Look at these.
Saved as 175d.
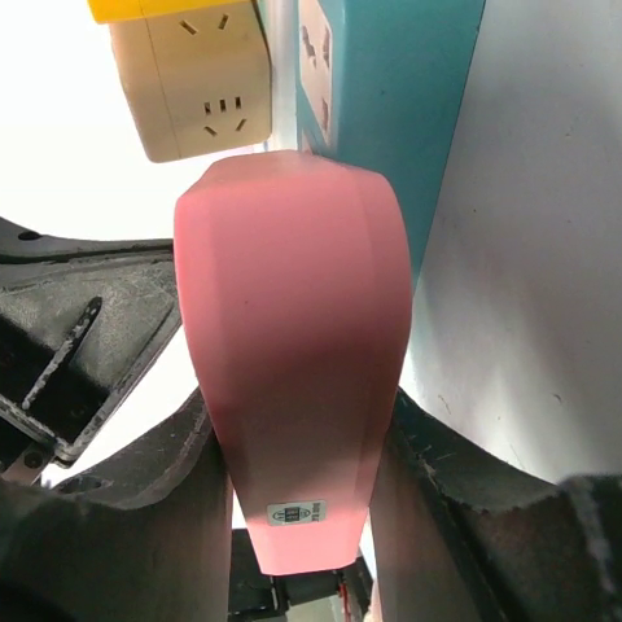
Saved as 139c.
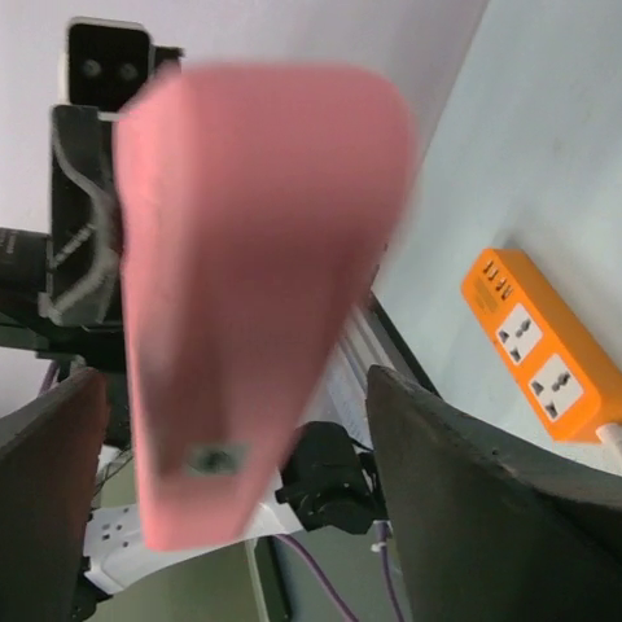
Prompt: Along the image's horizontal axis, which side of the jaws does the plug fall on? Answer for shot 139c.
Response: Right.

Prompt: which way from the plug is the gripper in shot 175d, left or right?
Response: Right.

